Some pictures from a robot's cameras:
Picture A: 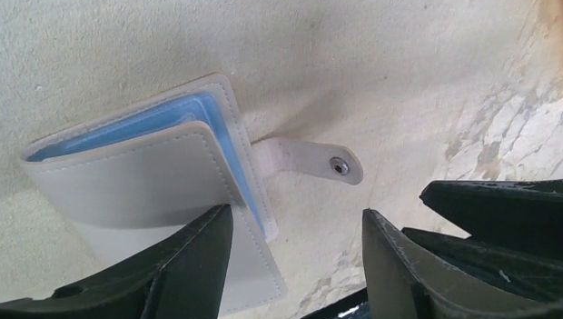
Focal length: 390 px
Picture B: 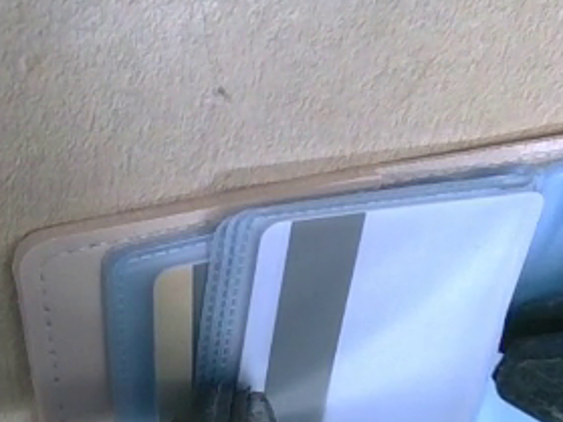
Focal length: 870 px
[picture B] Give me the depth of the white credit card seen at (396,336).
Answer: 15.5 cm.
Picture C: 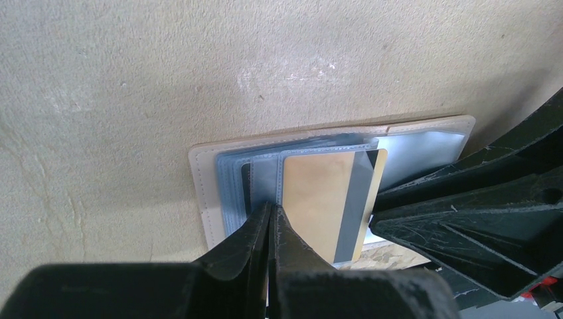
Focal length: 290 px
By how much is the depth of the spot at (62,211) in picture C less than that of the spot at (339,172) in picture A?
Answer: 5.0 cm.
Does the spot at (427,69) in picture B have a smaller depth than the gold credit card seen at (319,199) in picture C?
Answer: Yes.
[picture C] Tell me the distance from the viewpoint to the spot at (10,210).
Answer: 12.4 cm.
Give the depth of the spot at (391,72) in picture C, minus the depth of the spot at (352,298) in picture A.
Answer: -16.2 cm.
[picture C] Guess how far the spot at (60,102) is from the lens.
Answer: 10.5 cm.
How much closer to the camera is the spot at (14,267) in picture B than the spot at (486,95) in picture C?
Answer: 4.2 cm.
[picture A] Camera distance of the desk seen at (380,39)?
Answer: 19.6 cm.
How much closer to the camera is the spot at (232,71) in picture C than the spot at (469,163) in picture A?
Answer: 16.8 cm.
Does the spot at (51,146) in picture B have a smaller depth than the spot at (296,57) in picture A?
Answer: Yes.
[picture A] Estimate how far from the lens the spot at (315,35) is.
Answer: 18.0 cm.
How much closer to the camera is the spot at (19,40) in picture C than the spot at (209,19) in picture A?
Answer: 6.6 cm.
